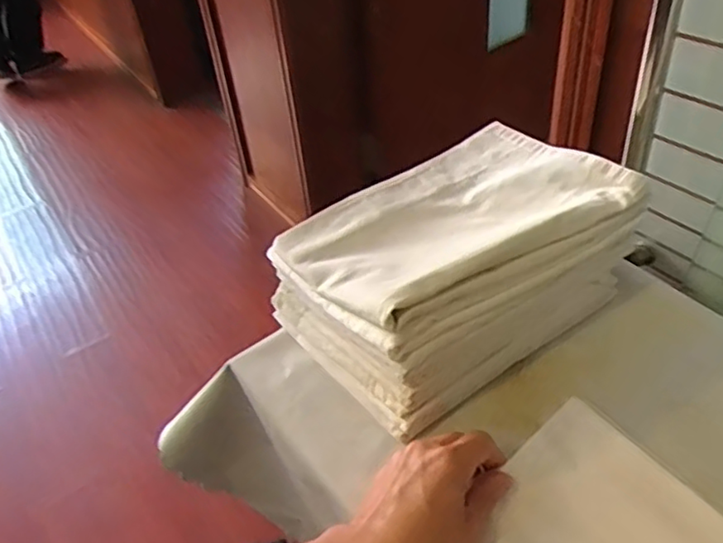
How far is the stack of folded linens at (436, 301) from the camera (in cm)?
60.2
